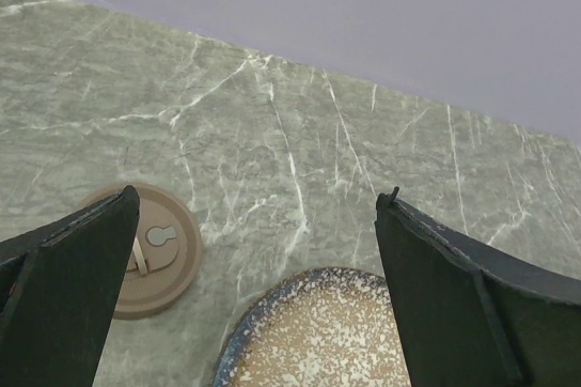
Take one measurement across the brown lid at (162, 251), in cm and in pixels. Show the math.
True span ≈ 10.5 cm
Edges: (154, 312), (170, 193)
Span in pixels = √((170 − 154)² + (312 − 193)²) = 120 px
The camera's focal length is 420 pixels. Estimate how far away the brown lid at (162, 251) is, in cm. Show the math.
Depth = focal length × true span ÷ span in pixels = 420 × 10.5 ÷ 120 = 36.8 cm
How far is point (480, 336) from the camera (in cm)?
7.4
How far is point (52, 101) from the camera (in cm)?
41.5
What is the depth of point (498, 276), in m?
0.076
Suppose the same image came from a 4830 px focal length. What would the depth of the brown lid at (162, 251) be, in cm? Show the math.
Depth = focal length × true span ÷ span in pixels = 4830 × 10.5 ÷ 120 = 422.6 cm
